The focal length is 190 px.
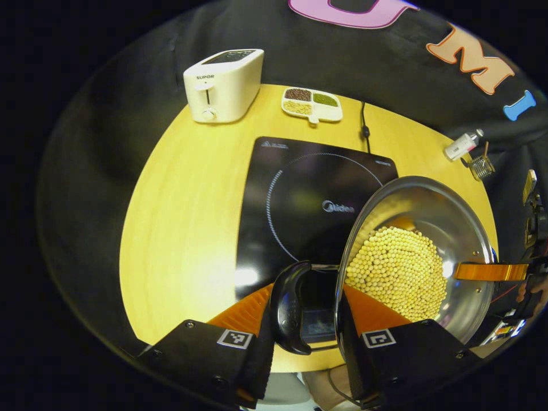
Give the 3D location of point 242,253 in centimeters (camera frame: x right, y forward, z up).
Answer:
(-4.1, 21.6, -6.6)

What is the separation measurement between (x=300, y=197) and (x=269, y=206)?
0.045m

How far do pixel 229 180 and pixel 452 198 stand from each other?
13.49 inches

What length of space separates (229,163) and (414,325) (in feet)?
1.115

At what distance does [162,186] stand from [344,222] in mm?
316

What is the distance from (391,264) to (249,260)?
17.1 centimetres

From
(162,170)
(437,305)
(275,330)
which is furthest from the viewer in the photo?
(162,170)

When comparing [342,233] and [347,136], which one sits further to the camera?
[347,136]

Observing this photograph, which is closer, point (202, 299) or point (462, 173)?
point (202, 299)

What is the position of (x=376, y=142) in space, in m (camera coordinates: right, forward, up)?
(0.241, 0.367, 0.177)

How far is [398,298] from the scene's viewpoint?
0.155 m

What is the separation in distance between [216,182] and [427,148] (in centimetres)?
59.1

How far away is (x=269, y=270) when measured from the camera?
206 millimetres

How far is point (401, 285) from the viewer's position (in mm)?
161

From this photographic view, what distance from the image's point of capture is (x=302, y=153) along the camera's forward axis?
0.894 feet

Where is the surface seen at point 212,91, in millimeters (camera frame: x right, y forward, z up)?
(-126, 260, 233)

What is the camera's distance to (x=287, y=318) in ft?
0.303

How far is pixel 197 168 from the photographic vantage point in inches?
12.13

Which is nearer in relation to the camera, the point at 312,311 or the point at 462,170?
the point at 312,311

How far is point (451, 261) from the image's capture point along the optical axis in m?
0.166

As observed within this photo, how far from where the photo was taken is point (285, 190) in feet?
0.805

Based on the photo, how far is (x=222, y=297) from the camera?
0.225m

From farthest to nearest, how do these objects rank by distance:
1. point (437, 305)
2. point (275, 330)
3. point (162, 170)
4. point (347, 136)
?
1. point (347, 136)
2. point (162, 170)
3. point (437, 305)
4. point (275, 330)
